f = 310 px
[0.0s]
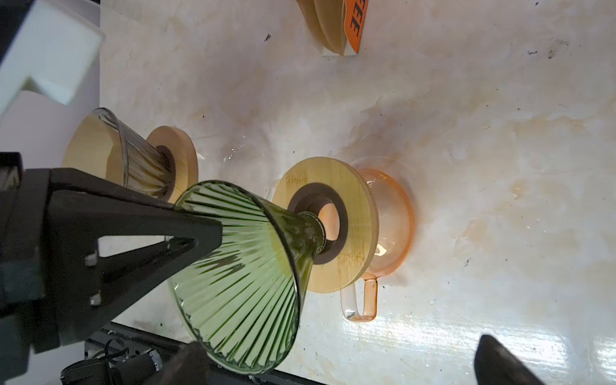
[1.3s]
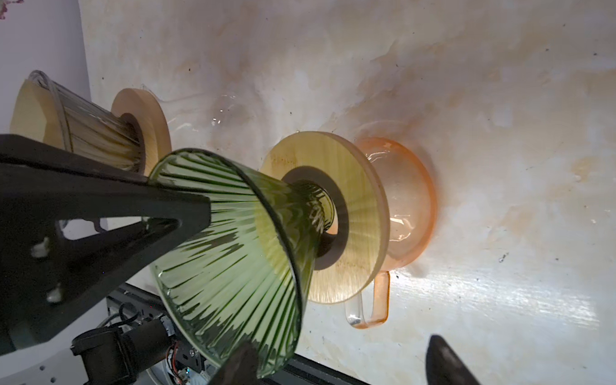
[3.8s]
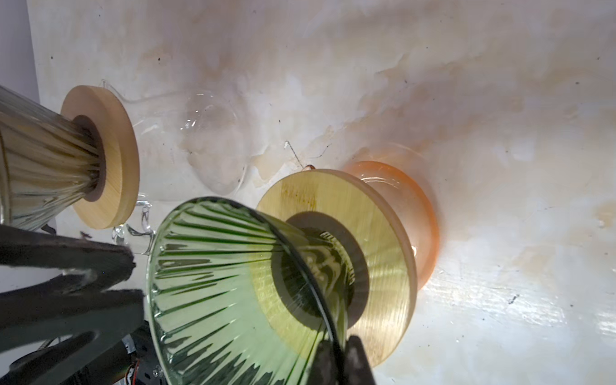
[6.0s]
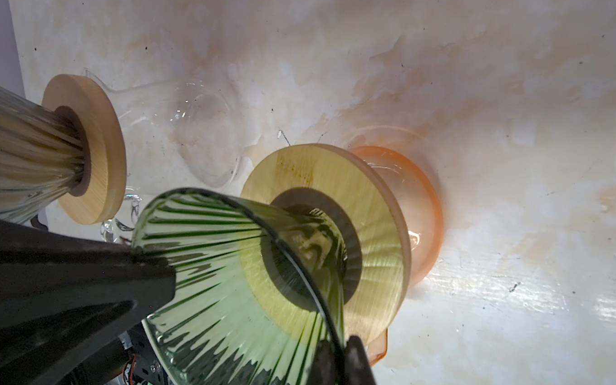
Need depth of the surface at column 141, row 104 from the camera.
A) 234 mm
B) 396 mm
B
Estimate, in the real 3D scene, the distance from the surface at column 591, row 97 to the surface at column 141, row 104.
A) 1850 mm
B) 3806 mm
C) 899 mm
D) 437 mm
D
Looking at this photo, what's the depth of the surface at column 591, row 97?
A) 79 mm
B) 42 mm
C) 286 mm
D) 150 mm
D
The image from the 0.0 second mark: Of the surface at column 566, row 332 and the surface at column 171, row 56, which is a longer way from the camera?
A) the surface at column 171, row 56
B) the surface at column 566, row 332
A
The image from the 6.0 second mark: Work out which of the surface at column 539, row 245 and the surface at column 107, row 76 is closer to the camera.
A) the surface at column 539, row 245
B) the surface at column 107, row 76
A
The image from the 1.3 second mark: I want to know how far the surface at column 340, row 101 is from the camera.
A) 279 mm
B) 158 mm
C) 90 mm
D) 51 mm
A
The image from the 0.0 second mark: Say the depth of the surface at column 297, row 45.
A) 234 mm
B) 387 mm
B
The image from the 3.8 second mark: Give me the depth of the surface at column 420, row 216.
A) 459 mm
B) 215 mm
B
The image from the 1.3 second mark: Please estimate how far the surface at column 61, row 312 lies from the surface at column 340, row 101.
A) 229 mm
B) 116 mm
A
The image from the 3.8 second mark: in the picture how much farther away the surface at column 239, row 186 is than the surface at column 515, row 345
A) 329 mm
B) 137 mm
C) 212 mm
B
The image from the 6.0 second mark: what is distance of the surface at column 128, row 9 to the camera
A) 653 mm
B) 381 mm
B
